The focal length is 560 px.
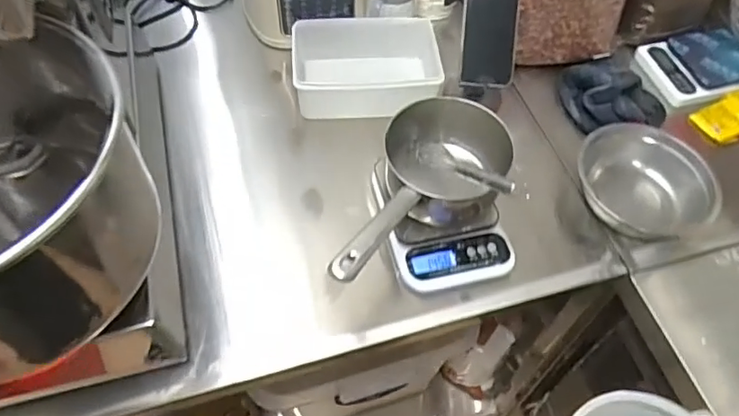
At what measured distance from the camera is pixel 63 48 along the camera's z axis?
55.3 centimetres

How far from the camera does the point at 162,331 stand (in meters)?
0.647

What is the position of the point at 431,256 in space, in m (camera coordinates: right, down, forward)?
(0.079, 0.061, 0.701)

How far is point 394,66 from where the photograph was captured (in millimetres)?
911

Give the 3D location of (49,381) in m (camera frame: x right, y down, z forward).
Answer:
(-0.330, 0.179, 0.594)

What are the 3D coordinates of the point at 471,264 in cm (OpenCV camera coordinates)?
(12.8, 7.1, 69.7)

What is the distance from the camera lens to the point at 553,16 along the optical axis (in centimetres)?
86.1

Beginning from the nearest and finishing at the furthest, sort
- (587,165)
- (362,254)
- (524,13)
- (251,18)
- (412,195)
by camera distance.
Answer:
(362,254), (412,195), (587,165), (524,13), (251,18)

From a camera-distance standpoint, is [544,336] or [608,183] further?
[544,336]

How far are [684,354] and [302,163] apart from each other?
0.565m

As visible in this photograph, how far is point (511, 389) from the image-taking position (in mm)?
1258

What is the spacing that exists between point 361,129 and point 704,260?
51.6cm

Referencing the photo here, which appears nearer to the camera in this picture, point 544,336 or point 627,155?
point 627,155

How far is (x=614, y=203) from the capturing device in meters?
0.805

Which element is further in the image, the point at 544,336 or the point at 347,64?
the point at 544,336

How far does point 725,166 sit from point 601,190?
1.955 ft

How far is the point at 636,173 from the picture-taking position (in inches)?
31.53

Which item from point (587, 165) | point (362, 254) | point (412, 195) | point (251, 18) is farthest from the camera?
point (251, 18)

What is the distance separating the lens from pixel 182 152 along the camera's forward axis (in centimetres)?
107.7

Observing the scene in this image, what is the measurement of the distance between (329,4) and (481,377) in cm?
87.0

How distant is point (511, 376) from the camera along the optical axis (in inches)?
49.64

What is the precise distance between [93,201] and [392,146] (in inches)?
15.13

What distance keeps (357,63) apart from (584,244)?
452mm
